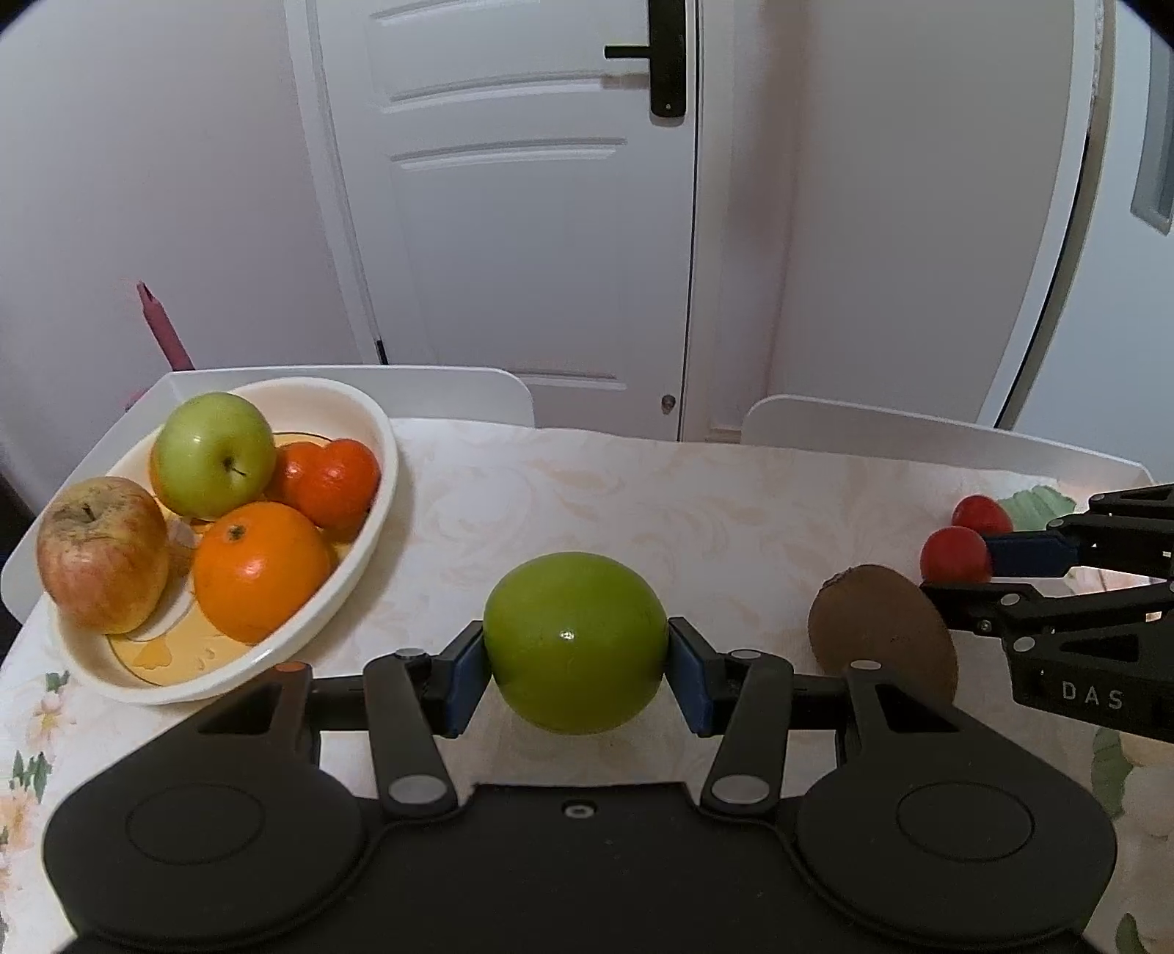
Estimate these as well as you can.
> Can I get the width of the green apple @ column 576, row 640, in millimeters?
Approximately 45 mm.
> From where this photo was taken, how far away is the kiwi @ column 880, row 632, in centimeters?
Approximately 15.9 cm.
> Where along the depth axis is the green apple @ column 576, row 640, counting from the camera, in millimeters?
Approximately 125 mm.
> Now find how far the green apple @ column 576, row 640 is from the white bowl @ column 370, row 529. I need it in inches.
Approximately 4.3 in.
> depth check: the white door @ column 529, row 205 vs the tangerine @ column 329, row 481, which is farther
The white door.
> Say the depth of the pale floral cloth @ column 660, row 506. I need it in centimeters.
Approximately 24.4 cm.
